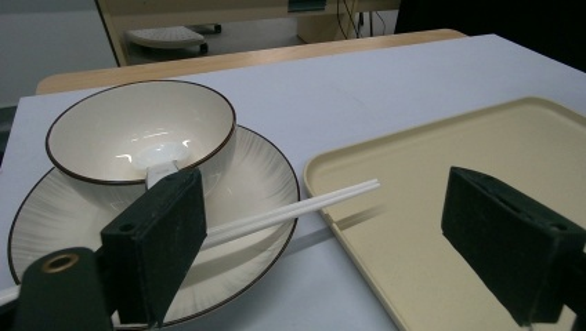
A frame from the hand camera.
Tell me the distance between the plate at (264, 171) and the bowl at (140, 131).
10.2 centimetres.
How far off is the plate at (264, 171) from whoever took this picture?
25.1 centimetres.
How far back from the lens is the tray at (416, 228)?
23.6 centimetres.
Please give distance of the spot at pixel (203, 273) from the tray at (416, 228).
16.3 centimetres.
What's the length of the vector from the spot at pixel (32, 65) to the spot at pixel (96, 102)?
120.9 centimetres.
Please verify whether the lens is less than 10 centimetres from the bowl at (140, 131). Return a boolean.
False
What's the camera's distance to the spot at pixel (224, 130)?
22.4 centimetres.
